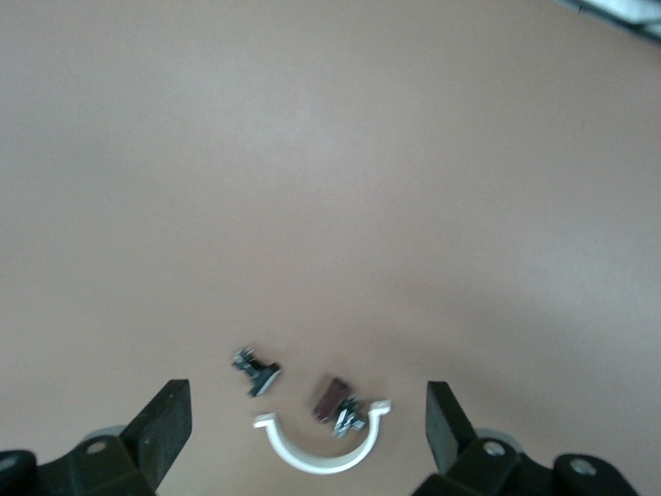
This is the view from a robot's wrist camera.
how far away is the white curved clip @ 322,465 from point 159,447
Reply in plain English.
About 53.3 cm.

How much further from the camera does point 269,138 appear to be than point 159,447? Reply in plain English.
Point 269,138 is 43.5 cm farther back.

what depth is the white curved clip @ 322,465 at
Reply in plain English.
Estimated at 59.2 cm.

